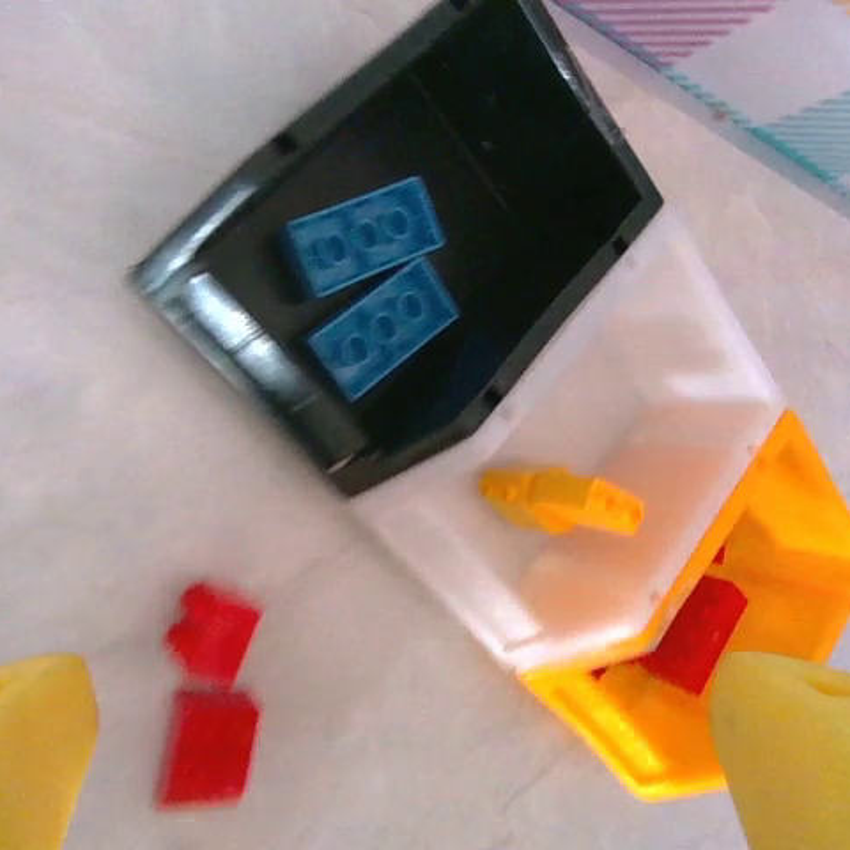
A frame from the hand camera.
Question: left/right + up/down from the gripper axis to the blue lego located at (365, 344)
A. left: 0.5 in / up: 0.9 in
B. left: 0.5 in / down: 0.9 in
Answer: B.

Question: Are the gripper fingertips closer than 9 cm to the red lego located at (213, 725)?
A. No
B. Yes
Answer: A.

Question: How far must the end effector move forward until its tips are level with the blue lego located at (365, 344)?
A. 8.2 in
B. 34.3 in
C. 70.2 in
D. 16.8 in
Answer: A.

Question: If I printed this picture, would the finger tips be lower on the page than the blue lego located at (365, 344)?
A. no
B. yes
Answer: B.

